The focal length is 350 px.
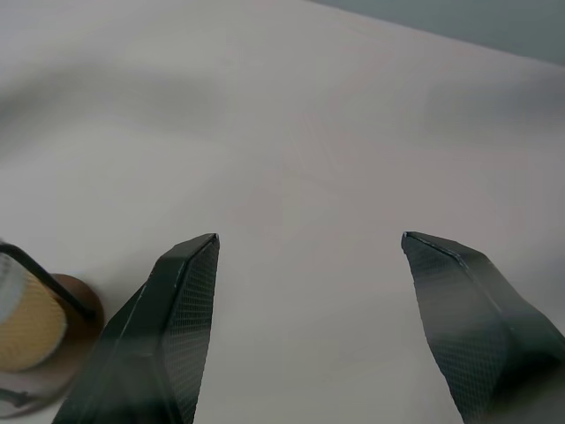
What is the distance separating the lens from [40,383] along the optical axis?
233mm

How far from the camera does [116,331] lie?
0.060 metres

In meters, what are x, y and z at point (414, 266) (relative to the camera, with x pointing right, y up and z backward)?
(0.037, -0.015, -0.095)

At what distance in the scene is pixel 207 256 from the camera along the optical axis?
8.8 centimetres

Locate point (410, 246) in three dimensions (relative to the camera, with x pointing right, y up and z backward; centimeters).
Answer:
(3.7, -1.0, -9.8)

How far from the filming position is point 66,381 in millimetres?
236

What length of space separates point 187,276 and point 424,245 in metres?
0.059

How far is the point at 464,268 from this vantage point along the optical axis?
0.072 metres

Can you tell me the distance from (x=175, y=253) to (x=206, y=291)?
0.013 m

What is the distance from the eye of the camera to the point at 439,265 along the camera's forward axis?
8.1 centimetres

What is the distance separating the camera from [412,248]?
96 mm

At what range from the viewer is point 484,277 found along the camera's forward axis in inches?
2.73

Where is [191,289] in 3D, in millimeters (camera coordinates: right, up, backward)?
(-19, -16, -74)

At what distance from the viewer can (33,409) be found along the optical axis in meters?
0.229

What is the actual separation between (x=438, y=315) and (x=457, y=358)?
0.035ft
